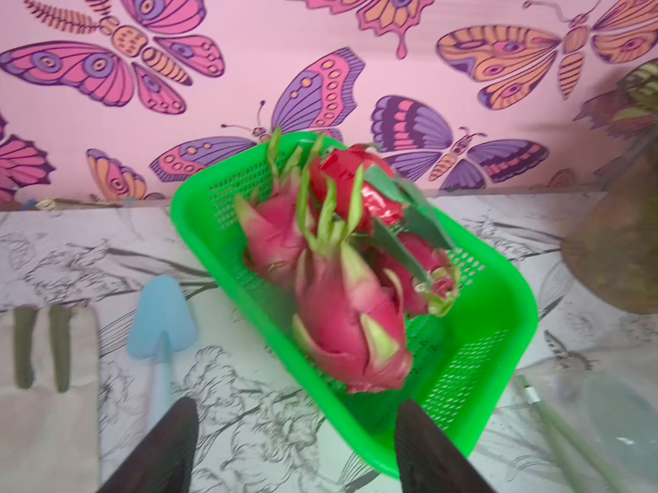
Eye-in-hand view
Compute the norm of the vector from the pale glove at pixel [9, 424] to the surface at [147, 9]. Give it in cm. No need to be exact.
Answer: 41cm
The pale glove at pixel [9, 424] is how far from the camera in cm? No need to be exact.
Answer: 26cm
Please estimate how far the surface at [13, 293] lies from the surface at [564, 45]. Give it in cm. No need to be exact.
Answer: 80cm
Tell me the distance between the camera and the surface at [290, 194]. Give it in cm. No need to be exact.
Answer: 38cm
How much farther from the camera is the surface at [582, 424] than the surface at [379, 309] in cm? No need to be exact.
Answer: 9cm
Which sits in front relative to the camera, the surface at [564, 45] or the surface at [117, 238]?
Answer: The surface at [117, 238]
